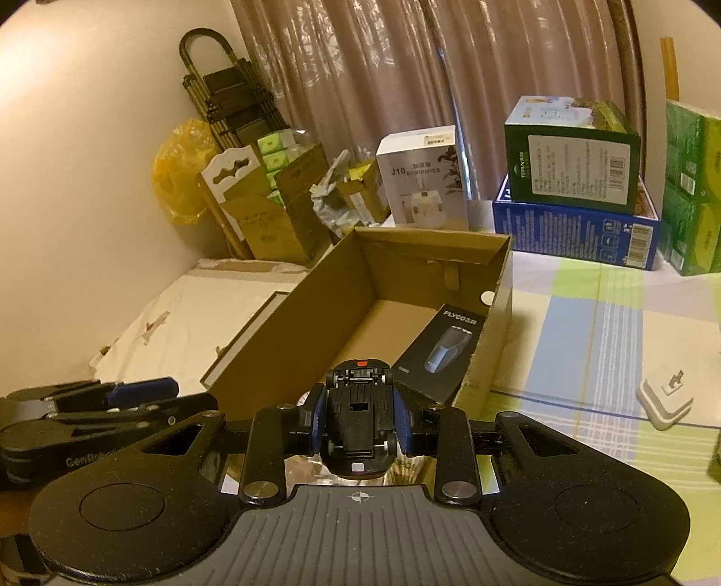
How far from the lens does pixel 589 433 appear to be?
0.875ft

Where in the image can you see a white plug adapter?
(666,398)

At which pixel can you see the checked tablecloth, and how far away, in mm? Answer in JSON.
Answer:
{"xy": [586, 325], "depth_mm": 361}

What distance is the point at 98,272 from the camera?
114.6 centimetres

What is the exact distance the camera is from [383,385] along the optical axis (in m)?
0.136

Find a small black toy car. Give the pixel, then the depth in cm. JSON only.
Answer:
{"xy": [359, 416], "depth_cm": 12.5}

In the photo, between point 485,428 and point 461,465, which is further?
point 485,428

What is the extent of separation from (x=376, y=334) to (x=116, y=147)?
147.4cm

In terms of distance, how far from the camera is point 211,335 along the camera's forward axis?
3.468ft

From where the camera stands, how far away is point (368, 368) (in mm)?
144

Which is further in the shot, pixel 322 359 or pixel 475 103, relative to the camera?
pixel 475 103

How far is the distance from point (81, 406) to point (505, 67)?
5.002 feet

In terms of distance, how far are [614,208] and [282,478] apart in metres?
0.514

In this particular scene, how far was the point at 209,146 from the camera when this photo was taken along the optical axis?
4.085 ft

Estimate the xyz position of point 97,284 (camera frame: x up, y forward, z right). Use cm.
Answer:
(12.1, 115.3, -115.7)

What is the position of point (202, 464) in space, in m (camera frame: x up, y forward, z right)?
(-0.033, 0.063, -0.035)

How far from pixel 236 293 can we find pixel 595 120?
47.25 inches

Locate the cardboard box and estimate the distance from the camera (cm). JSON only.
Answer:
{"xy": [342, 288], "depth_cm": 43.6}

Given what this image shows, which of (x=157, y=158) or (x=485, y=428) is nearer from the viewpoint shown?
(x=485, y=428)

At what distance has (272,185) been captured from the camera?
1.371 metres

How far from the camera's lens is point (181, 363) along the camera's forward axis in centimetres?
99.2
